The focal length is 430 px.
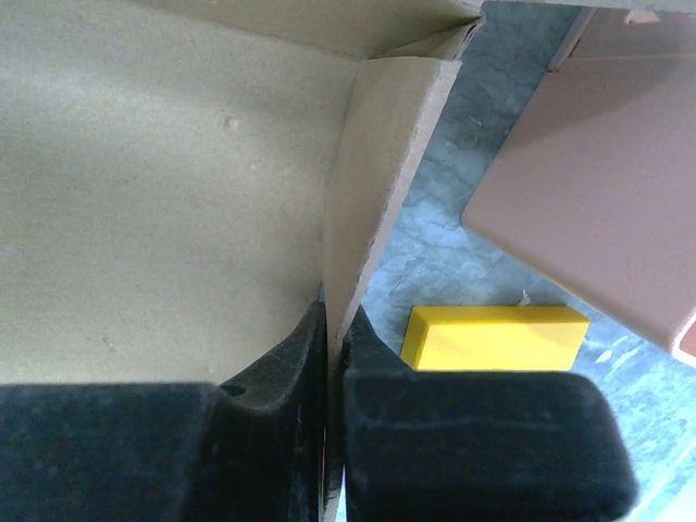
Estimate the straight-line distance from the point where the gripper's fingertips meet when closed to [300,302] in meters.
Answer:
0.016

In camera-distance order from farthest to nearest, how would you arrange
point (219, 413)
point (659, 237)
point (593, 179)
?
point (593, 179), point (659, 237), point (219, 413)

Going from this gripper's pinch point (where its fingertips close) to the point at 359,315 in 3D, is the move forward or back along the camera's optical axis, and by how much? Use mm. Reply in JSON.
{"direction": "back", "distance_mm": 24}

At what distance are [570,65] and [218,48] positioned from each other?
0.379ft

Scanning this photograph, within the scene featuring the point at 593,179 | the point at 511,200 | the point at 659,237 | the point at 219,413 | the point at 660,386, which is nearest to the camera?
the point at 219,413

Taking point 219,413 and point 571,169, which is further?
point 571,169

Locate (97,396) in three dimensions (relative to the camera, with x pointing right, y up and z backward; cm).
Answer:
(-2.0, -1.1, -3.3)

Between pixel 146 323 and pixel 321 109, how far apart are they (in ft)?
0.288

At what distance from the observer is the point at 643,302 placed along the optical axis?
9.8 cm

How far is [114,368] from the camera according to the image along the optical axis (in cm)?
14.1

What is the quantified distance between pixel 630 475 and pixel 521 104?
5.98 inches

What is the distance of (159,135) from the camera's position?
11.7cm

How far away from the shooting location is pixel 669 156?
105 millimetres

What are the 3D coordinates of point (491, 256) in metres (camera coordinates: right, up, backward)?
(0.057, 0.001, -0.179)

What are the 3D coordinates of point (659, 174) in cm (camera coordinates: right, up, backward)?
(7.6, 2.1, -10.6)

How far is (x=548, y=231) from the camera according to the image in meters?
0.129

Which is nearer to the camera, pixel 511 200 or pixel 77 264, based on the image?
pixel 77 264

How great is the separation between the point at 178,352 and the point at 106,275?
1.39 inches

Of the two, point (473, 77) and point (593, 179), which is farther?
point (473, 77)

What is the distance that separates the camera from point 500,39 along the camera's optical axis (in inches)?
5.68

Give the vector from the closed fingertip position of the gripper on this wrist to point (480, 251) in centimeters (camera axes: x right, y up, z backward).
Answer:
(5.4, 1.9, -2.7)

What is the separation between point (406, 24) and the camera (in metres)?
0.097

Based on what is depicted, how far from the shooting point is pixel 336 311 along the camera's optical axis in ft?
0.367

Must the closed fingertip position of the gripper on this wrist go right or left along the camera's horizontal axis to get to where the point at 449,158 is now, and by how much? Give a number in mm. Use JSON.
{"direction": "right", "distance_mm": 37}

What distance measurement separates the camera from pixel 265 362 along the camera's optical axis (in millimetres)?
91

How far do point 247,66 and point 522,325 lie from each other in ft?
0.472

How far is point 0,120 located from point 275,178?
7.0 centimetres
